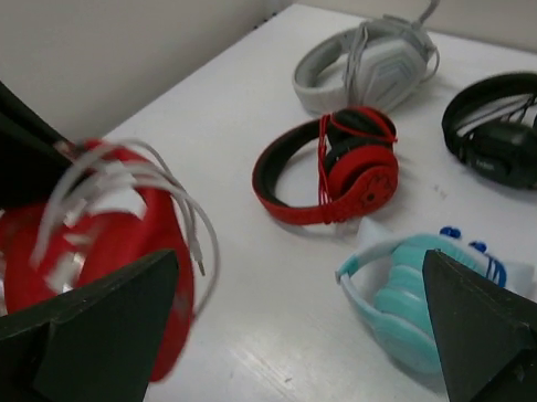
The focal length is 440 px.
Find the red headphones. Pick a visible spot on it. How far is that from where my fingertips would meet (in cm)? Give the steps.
Where the fingertips would meet: pixel (297, 260), depth ≈ 14.9 cm
Red headphones: pixel (360, 164), depth ≈ 46.3 cm
Forward = object depth - fingertip depth = 46.3 - 14.9 = 31.4 cm
Right of the fingertips ≈ 5.5 cm
Down from the fingertips ≈ -6.2 cm
Straight-line distance = sqrt(forward^2 + right^2 + down^2) = sqrt(31.4^2 + 5.5^2 + (-6.2)^2) = 32.5 cm
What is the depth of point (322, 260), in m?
0.489
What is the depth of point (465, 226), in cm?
47.8
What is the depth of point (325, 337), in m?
0.429
